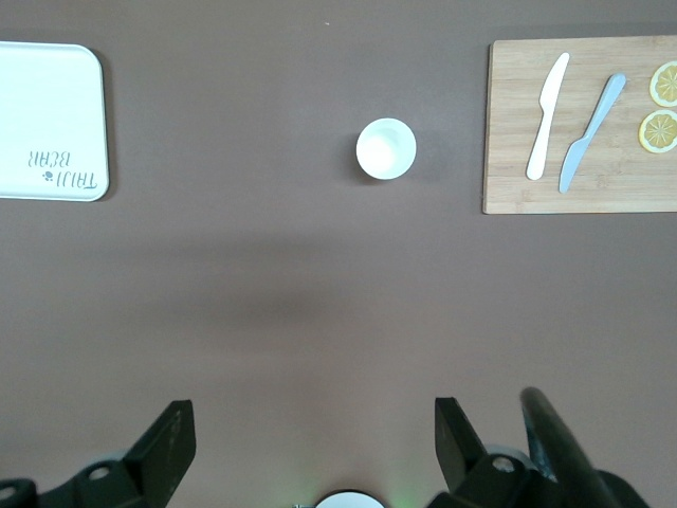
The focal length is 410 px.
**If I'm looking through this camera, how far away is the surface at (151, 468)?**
11.6 cm

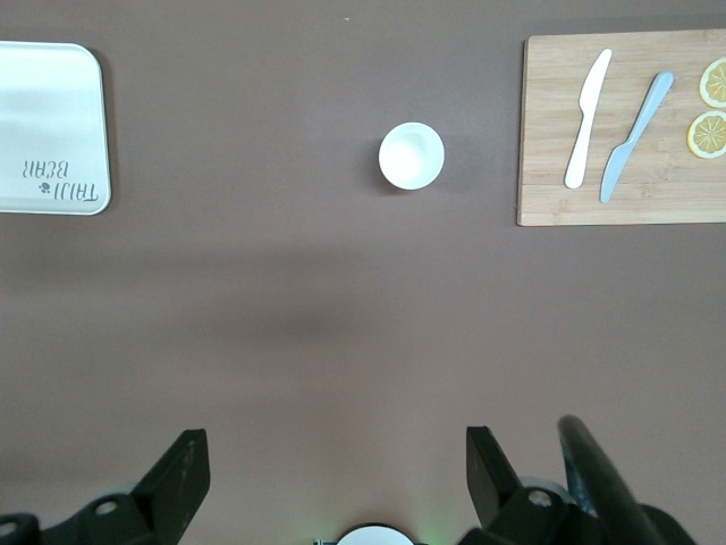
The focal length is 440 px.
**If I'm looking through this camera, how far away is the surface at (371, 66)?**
56.8 cm

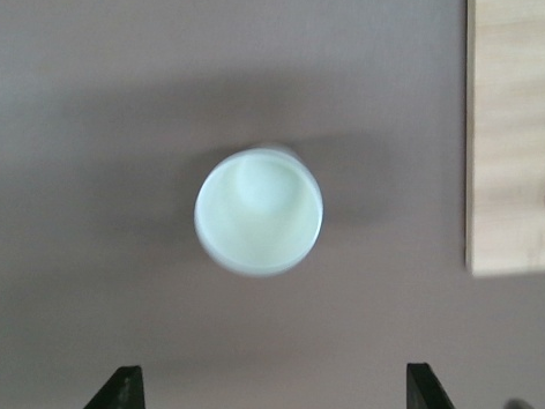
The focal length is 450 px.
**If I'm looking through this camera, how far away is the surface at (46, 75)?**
33.3 cm

